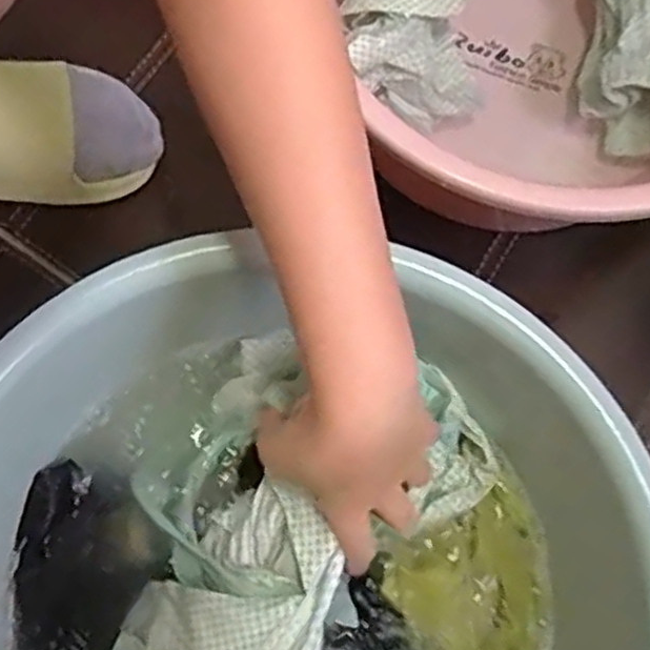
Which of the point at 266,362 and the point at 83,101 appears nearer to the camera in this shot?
the point at 266,362

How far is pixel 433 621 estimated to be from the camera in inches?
17.84

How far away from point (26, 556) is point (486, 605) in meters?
0.273

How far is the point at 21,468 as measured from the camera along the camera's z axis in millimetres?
434

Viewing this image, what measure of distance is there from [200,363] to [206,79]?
219mm

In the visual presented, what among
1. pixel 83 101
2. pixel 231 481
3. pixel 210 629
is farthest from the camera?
pixel 83 101

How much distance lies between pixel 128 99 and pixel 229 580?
34.4 cm

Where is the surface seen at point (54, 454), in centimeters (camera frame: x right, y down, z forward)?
(-16.3, 7.8, 45.6)

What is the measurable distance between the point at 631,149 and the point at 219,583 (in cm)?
38.5

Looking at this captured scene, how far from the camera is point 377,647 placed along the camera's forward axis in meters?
0.451

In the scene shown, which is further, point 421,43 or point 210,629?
point 421,43

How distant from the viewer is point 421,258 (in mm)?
422

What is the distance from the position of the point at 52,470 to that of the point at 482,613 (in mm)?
269

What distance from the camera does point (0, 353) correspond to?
391 mm

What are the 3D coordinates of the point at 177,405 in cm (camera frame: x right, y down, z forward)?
(-9.3, 5.1, 48.0)

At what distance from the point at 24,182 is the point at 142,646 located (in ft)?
1.043

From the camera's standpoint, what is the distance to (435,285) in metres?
0.426

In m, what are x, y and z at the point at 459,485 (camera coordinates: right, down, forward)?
(0.081, 0.098, 0.477)

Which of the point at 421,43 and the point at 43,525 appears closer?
the point at 43,525

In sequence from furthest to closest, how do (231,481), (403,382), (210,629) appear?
(231,481) > (210,629) > (403,382)

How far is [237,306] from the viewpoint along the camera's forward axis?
0.479 metres

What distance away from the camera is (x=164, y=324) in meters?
0.478

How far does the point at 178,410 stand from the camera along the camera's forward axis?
479mm
